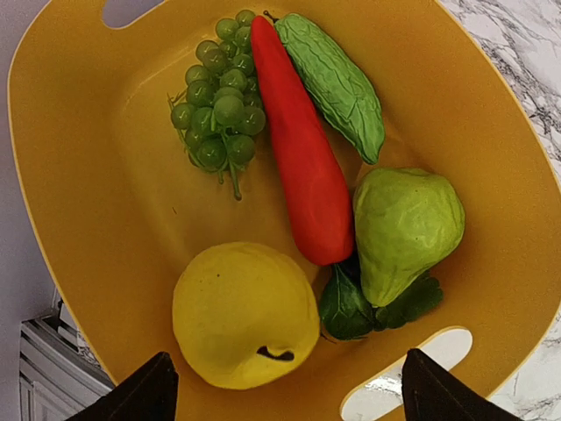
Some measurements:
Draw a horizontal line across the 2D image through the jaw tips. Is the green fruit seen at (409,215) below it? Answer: No.
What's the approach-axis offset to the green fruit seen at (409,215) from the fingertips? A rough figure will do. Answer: The forward distance from the fingertips along the gripper's axis to the green fruit seen at (409,215) is 3 inches.
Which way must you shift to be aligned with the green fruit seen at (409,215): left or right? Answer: For alignment with the green fruit seen at (409,215), the direction of travel is right.
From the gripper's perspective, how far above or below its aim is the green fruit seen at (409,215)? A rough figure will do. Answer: Seen from the wrist camera, the green fruit seen at (409,215) sits off the gripper axis vertically, at 1 inch up.
